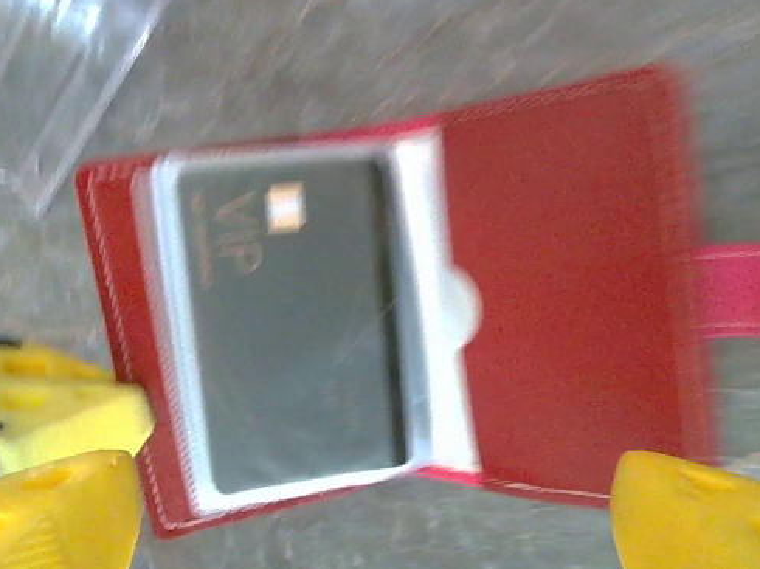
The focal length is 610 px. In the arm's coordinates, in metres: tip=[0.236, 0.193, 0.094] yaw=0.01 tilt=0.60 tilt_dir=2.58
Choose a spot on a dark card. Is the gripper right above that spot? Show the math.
Dark card: at (286, 241)
Where the gripper would land: (517, 355)
Gap right in the image: about -0.054 m
Gap up in the image: about 0.030 m
Image right, in the arm's axes = (cos(yaw), sin(yaw)) = (cos(0.01), sin(0.01)) = (1.000, 0.010)
Image up, in the arm's axes = (-sin(yaw), cos(yaw)) = (-0.010, 1.000)
Move = gap right * image right + gap up * image up = -0.054 * (1.000, 0.010) + 0.030 * (-0.010, 1.000) = (-0.054, 0.029) m
Goal = tip + move = (0.236, 0.193) + (-0.054, 0.029) = (0.182, 0.222) m
Distance to move = sqrt((-0.054)^2 + 0.029^2) = 0.061 m
Lined up (within 0.02 m)? 0.061 >= 0.02, so no
